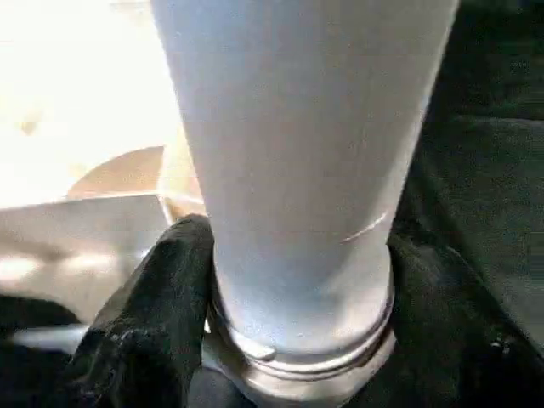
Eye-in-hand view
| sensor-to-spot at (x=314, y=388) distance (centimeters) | 8.6 |
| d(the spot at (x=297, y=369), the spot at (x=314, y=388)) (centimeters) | 0.7 |
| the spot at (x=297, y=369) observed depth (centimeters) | 8.6 |
